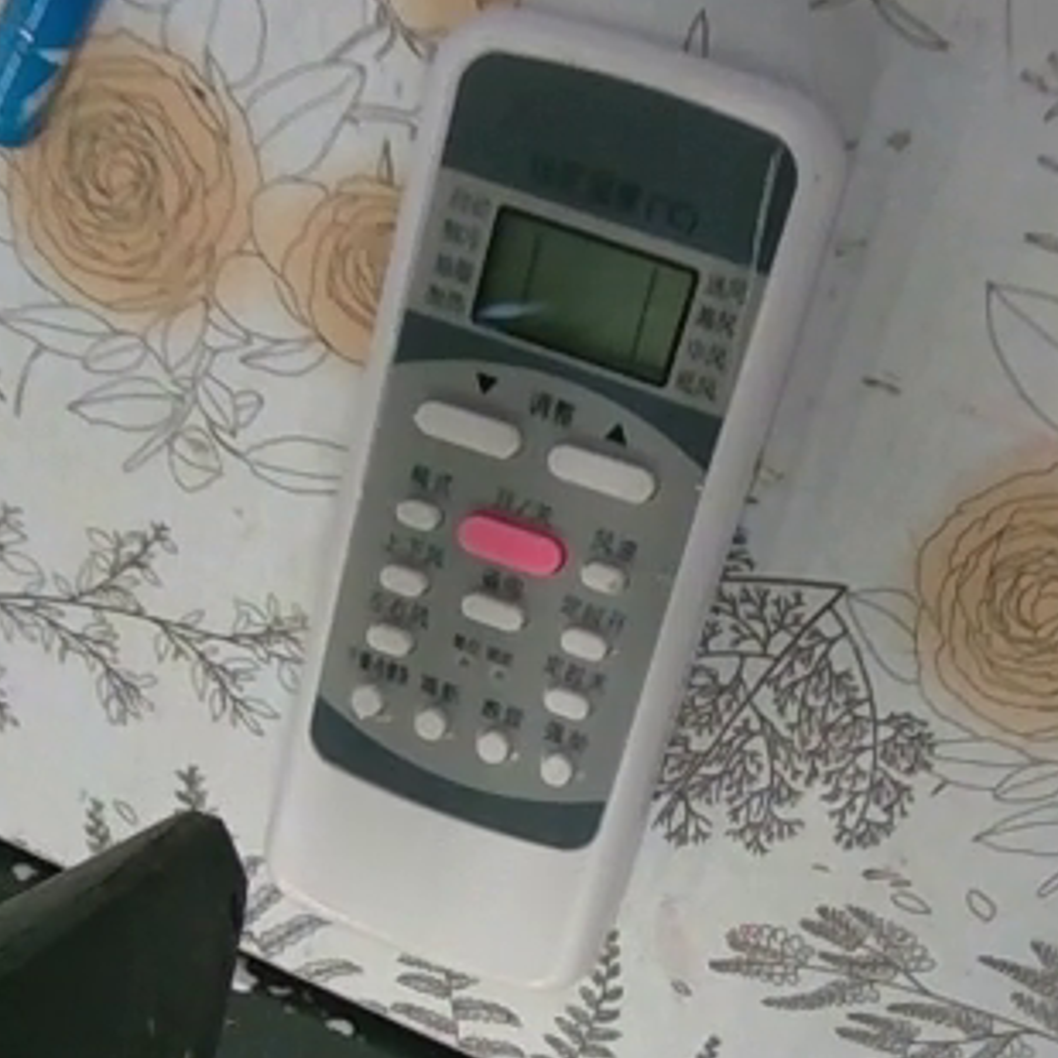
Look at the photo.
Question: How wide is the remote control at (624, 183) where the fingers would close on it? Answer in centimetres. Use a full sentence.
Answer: Side to side, the width of the remote control at (624, 183) is about 5.2 centimetres.

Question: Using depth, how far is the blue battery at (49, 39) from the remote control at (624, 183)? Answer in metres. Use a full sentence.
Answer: The direct distance between the blue battery at (49, 39) and the remote control at (624, 183) works out to 0.087 metres.

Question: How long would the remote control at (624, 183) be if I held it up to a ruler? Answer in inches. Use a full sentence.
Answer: The span of the remote control at (624, 183) along its longest direction is 5.1 inches.

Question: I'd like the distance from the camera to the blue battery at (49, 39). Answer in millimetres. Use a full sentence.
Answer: The blue battery at (49, 39) is at a depth of 204 millimetres.

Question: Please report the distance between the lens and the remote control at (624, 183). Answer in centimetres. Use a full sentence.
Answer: In this image, the depth of the remote control at (624, 183) is roughly 18.4 centimetres.

